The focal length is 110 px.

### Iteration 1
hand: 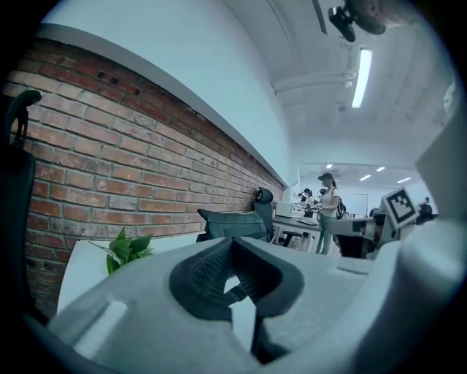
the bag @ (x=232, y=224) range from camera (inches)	14.5
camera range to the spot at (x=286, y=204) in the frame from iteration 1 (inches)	68.9
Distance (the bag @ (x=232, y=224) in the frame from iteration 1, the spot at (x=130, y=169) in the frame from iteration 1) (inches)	17.5

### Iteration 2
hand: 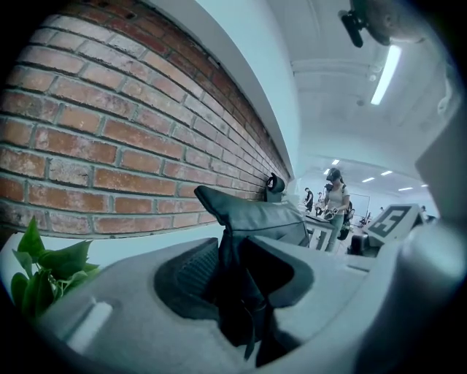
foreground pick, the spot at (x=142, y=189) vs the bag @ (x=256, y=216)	bag @ (x=256, y=216)
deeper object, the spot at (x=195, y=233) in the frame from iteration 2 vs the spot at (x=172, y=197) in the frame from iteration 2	spot at (x=195, y=233) in the frame from iteration 2
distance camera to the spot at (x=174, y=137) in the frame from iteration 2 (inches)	11.7
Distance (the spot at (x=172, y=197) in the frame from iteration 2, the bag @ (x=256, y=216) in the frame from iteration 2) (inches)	12.0
